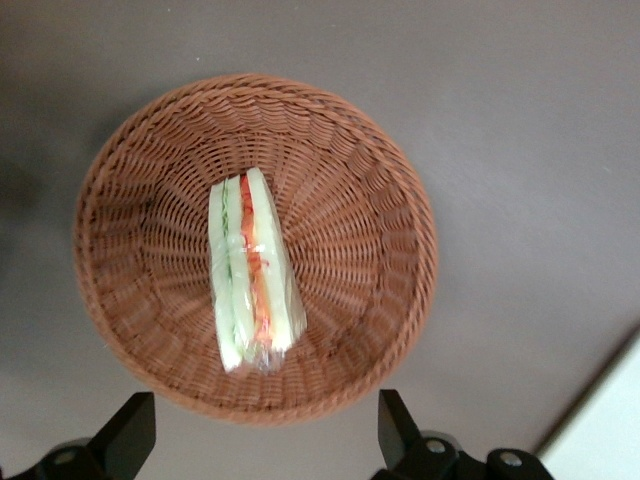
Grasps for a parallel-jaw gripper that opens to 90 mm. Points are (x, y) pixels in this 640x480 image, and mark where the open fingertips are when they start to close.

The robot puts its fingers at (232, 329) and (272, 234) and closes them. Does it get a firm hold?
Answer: No

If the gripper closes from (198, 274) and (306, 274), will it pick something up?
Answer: Yes

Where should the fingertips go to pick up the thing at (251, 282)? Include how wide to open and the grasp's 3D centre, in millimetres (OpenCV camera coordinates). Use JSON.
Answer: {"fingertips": [[200, 288], [303, 269]], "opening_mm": 80, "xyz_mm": [-54, 25, 293]}

